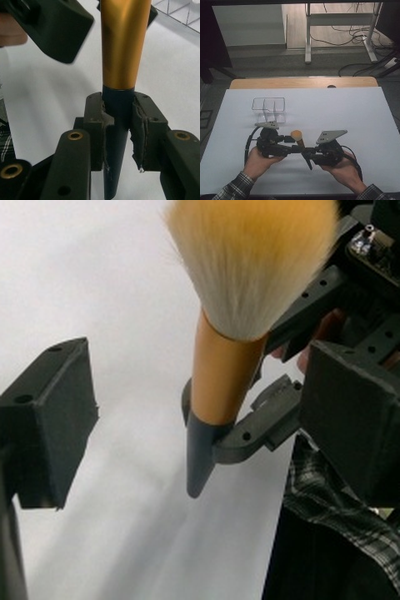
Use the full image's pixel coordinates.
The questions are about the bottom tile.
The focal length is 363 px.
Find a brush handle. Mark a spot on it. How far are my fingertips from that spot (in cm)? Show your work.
Where the fingertips would meet: at (194, 384), depth: about 10.8 cm
Brush handle: at (225, 370), depth: about 11.2 cm
Ahead = object depth - fingertip depth = 11.2 - 10.8 = 0.4 cm
Right of the fingertips: about 1.0 cm
Down from the fingertips: about -0.4 cm
Straight-line distance = sqrt(ahead^2 + right^2 + down^2) = sqrt(0.4^2 + 1.0^2 + (-0.4)^2) = 1.1 cm
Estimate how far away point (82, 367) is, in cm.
10.5
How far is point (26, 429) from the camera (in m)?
0.08
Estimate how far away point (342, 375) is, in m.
0.09
